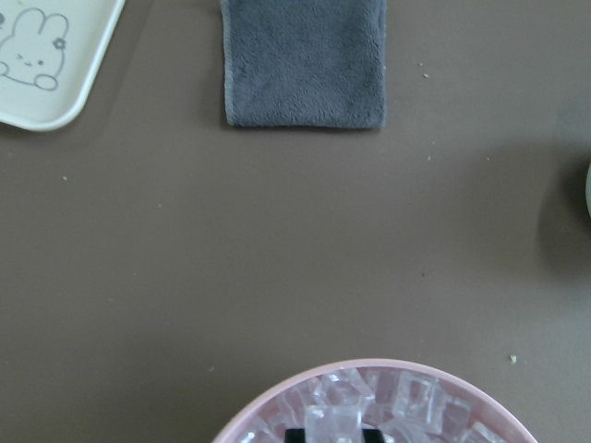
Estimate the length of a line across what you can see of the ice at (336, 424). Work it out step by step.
Real size: about 2.1 cm
Opposite edges: (305, 424), (360, 424)
Size in pixels = 360 - 305 = 55 px
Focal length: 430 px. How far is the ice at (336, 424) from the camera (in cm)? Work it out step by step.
Distance = focal length * real size / size in pixels = 430 * 2.1 / 55 = 16.4 cm
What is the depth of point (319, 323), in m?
0.31
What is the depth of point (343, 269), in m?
0.32
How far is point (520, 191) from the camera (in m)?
0.33
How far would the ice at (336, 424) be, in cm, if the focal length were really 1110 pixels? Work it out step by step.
Distance = focal length * real size / size in pixels = 1110 * 2.1 / 55 = 42.4 cm
